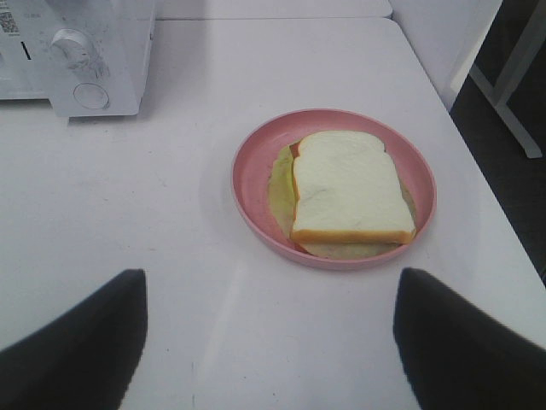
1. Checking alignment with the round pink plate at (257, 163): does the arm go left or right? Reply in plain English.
I'm going with left.
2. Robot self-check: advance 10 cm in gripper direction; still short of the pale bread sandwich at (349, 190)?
Yes.
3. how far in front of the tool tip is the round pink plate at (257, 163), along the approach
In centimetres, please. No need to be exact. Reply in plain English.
The round pink plate at (257, 163): 34 cm.
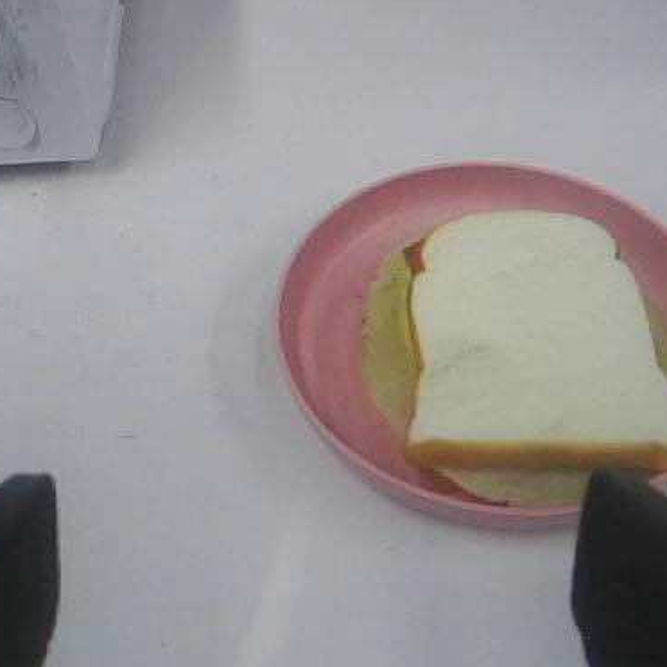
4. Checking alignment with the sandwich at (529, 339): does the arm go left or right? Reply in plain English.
I'm going with right.
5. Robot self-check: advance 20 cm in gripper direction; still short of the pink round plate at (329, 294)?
Yes.
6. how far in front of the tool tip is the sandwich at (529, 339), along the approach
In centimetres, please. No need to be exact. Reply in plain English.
The sandwich at (529, 339): 25 cm.
